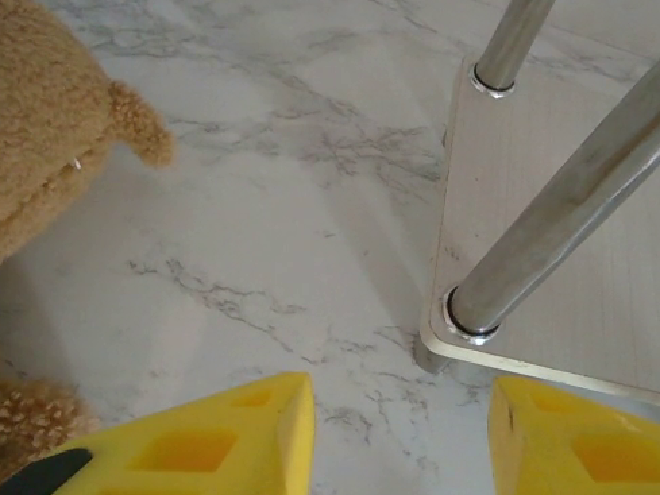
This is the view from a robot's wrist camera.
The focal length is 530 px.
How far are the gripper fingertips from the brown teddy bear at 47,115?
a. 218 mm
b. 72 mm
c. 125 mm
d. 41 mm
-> a
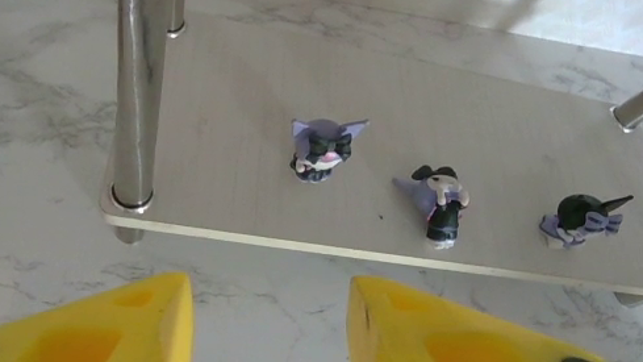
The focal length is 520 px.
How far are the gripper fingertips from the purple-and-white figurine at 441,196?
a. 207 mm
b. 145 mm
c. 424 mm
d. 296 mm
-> d
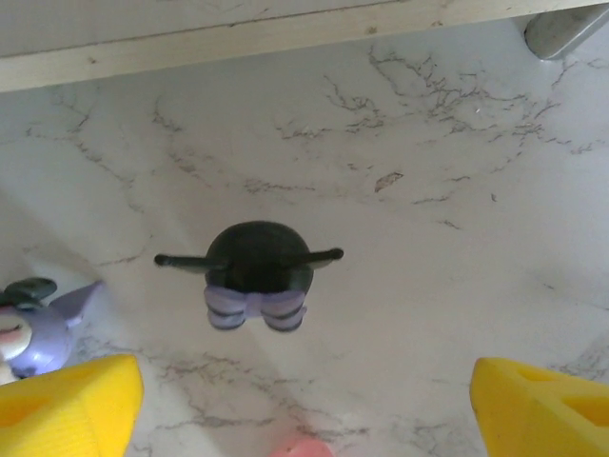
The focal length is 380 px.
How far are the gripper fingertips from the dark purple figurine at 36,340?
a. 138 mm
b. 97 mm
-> b
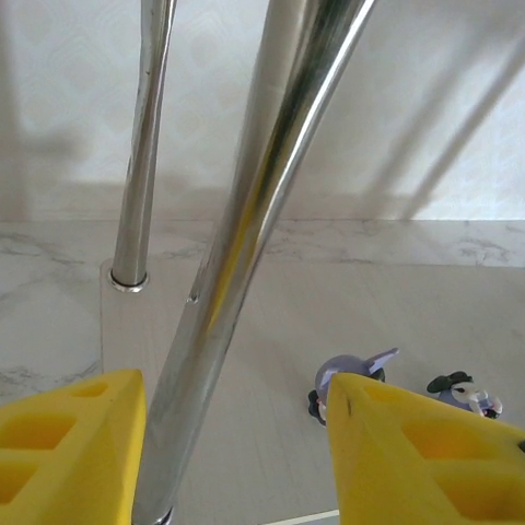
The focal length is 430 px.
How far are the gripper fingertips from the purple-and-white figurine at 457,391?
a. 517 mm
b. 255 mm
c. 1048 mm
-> b
